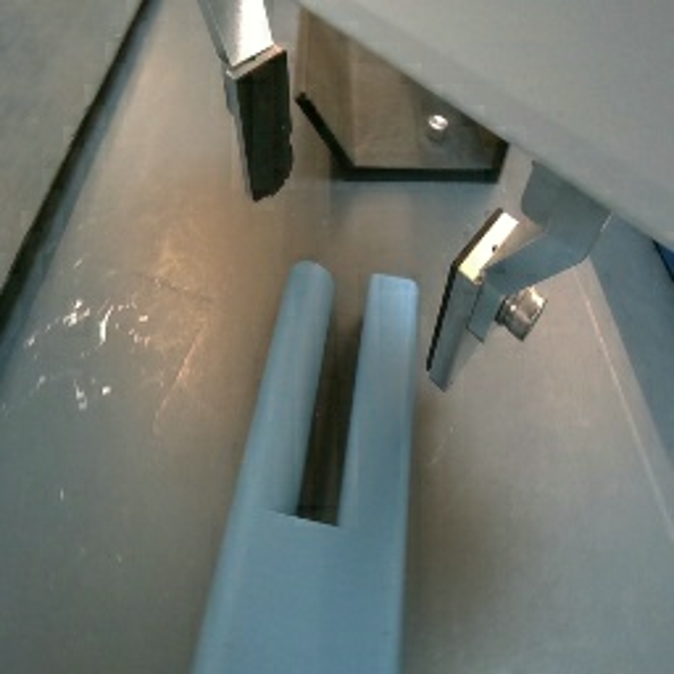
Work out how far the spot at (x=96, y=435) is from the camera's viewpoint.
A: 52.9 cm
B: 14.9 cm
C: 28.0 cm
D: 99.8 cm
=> B
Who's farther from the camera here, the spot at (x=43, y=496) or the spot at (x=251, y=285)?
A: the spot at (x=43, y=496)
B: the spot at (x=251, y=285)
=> B
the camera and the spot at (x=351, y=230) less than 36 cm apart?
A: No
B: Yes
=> B
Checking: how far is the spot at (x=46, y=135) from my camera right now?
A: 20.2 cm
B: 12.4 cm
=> A
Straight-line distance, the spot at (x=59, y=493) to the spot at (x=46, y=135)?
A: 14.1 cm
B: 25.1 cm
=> A
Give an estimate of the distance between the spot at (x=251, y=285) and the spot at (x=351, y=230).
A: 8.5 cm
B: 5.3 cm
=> B
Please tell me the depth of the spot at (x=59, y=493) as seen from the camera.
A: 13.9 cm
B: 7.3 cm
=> A
